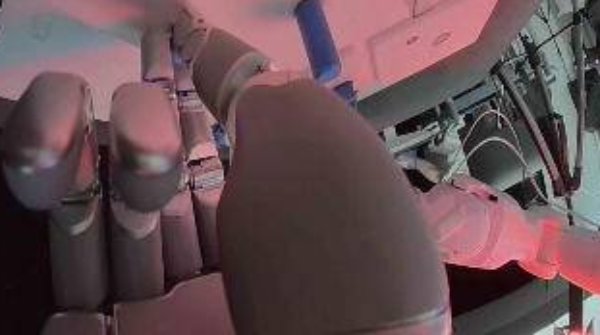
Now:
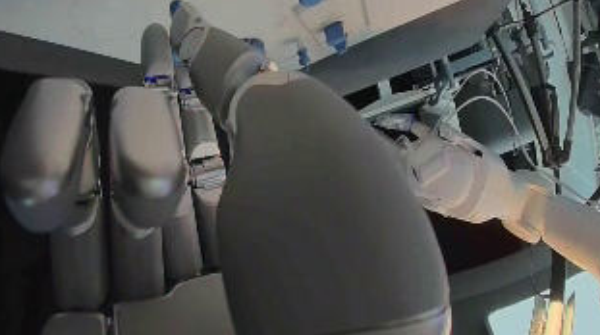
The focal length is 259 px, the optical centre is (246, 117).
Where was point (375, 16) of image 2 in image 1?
[384, 72]
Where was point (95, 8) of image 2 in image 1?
[97, 79]
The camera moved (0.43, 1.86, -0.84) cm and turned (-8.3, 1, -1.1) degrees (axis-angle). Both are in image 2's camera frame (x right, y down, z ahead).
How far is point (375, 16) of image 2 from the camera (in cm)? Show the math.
In image 1: (384, 72)
Lens distortion: too large to triangulate
Depth by eye ≈ 28.4 cm
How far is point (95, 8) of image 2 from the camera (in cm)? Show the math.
In image 1: (97, 79)
Lens distortion: too large to triangulate
Depth by eye ≈ 17.6 cm
